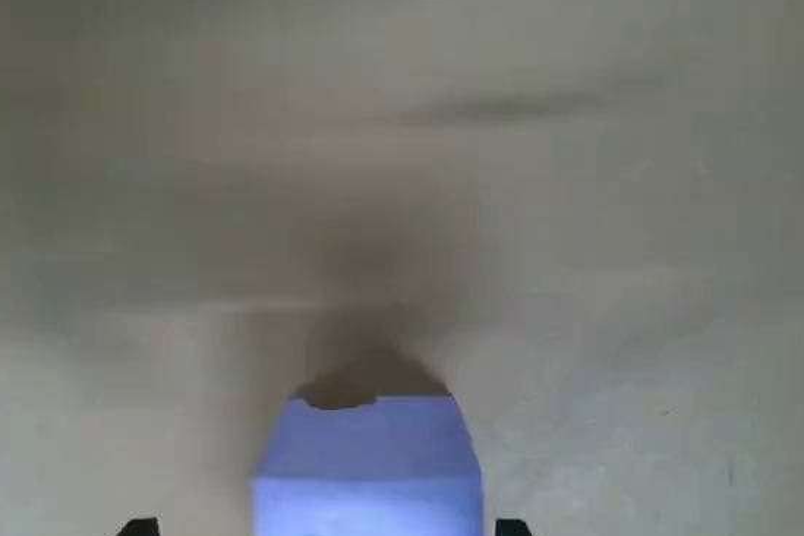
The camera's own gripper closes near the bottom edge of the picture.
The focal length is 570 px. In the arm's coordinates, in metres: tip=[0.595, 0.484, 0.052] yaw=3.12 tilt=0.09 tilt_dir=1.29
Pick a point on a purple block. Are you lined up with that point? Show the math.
Purple block: at (365, 529)
Spot straight below the gripper: (332, 523)
Error right in the picture ≈ 0.009 m
Error up in the picture ≈ 0.009 m
Picture right, in the arm's axes = (cos(yaw), sin(yaw)) = (cos(3.12), sin(3.12)) = (-1.000, 0.022)
Picture up, in the arm's axes = (-sin(yaw), cos(yaw)) = (-0.022, -1.000)
Move = error right * picture right + error up * picture up = 0.009 * (-1.000, 0.022) + 0.009 * (-0.022, -1.000) = (-0.009, -0.009) m
Target = tip + move = (0.595, 0.484) + (-0.009, -0.009) = (0.586, 0.475) m
Length of the move = sqrt((-0.009)^2 + (-0.009)^2) = 0.013 m
Lined up (within 0.02 m)? 0.013 < 0.02, so yes
